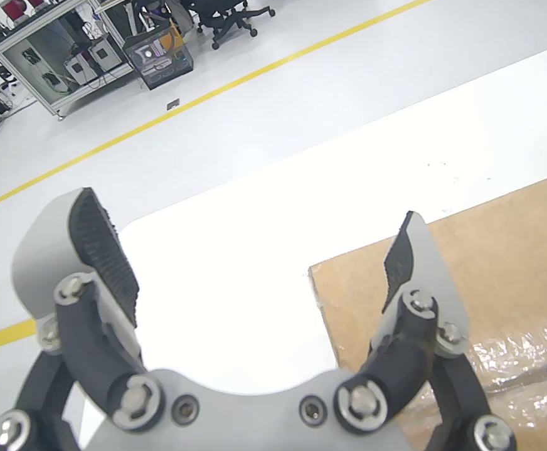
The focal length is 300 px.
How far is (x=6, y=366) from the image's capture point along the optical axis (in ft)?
4.24

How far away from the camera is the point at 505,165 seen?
1.424 ft

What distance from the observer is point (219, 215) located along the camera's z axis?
0.56 m

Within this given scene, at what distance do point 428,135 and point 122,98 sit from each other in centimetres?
296.9

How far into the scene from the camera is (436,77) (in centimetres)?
152.1

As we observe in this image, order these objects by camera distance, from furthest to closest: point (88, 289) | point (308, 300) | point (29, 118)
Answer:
point (29, 118) → point (308, 300) → point (88, 289)

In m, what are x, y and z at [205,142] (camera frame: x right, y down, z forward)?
(-0.421, -0.513, 1.805)

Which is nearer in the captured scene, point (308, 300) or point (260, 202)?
point (308, 300)

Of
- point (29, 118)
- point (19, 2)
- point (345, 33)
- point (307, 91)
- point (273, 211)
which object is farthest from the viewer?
point (29, 118)

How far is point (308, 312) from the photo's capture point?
409mm

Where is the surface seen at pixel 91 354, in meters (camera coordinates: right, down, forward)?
(-0.055, 0.040, 0.089)

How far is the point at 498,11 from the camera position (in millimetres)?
1693

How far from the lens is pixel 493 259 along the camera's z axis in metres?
0.21

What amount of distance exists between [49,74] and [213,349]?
3506 mm

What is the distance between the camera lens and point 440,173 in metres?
0.46

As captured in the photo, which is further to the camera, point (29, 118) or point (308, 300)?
point (29, 118)

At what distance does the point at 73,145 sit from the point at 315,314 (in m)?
2.82

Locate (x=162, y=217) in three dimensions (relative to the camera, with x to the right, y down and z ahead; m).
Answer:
(-0.232, -0.016, 0.611)

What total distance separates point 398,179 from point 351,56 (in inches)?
68.72

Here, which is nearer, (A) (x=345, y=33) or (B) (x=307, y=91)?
(B) (x=307, y=91)

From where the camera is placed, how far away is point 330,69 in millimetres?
1852

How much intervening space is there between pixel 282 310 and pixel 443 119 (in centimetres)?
42.1

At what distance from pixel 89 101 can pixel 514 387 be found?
375.7 centimetres
